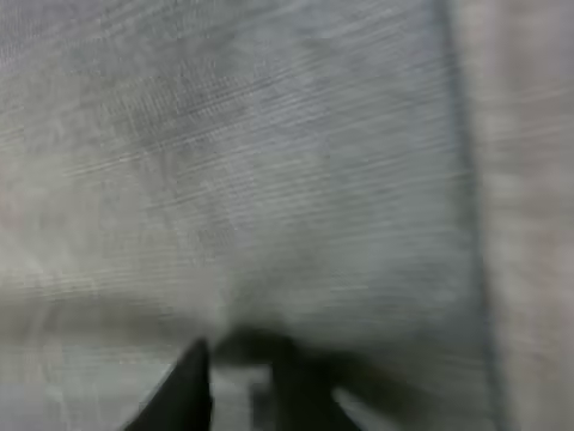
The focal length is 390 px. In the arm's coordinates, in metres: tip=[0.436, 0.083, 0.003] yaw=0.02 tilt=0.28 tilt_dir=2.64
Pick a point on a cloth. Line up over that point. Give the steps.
Cloth: pixel (172, 169)
Spot straight below the gripper: (249, 356)
Error right in the image ≈ -0.017 m
Error up in the image ≈ 0.045 m
Image right, in the arm's axes = (cos(yaw), sin(yaw)) = (cos(0.02), sin(0.02)) = (1.000, 0.020)
Image up, in the arm's axes = (-sin(yaw), cos(yaw)) = (-0.020, 1.000)
Move = error right × image right + error up × image up = -0.017 × (1.000, 0.020) + 0.045 × (-0.020, 1.000) = (-0.018, 0.045) m
Goal = tip + move = (0.436, 0.083) + (-0.018, 0.045) = (0.418, 0.128) m
Distance to move = √((-0.018)² + 0.045²) = 0.048 m
Lined up to begin with (within 0.02 m)? 0.048 ≥ 0.02, so no
